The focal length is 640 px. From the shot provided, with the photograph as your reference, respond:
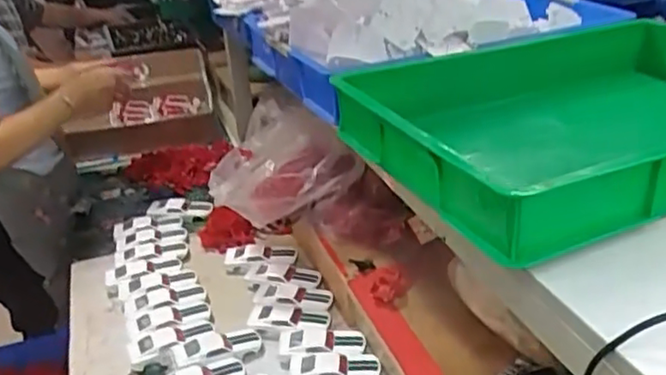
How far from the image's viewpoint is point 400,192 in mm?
731

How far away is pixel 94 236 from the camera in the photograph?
1.337 metres

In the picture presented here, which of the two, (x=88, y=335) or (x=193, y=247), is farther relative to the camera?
(x=193, y=247)

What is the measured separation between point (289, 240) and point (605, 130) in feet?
2.103

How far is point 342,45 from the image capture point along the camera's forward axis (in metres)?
0.832

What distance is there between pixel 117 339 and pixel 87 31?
193.6 centimetres

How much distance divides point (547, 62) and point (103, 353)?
80.3 cm

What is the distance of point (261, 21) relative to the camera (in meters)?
0.999

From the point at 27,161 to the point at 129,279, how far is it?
0.285 metres

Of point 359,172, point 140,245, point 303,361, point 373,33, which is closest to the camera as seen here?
point 373,33

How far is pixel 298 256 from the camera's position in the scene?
1.233m

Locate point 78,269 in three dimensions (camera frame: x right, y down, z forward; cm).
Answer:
(-46.9, 15.1, 124.0)

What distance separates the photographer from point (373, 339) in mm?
968

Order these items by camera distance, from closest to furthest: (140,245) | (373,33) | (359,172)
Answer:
(373,33)
(359,172)
(140,245)

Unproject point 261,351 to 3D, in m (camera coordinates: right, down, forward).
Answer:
(-0.107, 0.250, 1.004)

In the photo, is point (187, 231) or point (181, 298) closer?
point (181, 298)

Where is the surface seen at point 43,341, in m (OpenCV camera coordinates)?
(-0.568, 0.303, 1.330)

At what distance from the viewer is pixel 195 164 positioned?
155.2cm

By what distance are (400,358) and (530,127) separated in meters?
0.360

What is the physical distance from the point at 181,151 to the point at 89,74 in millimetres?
303

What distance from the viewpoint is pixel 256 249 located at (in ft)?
4.007

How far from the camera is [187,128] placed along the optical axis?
161.7 cm

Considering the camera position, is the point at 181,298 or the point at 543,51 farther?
the point at 181,298
